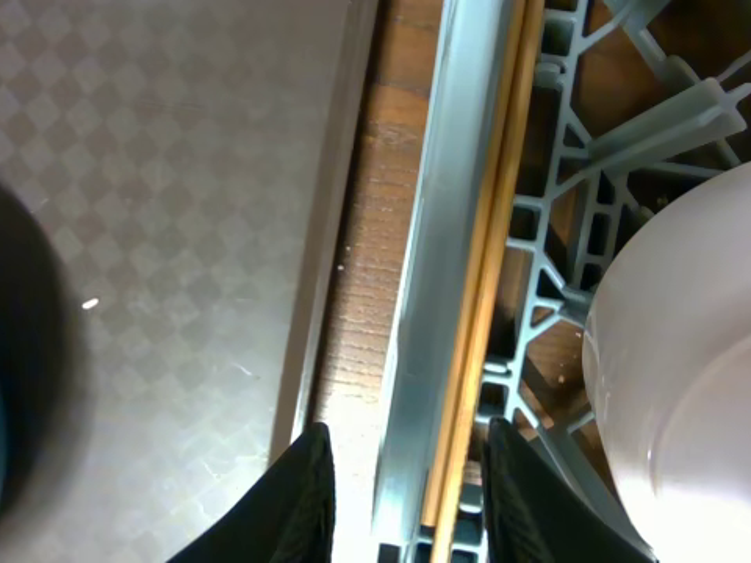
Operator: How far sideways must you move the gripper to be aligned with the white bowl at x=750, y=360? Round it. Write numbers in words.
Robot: right six centimetres
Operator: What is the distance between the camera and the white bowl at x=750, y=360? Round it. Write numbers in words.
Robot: nine centimetres
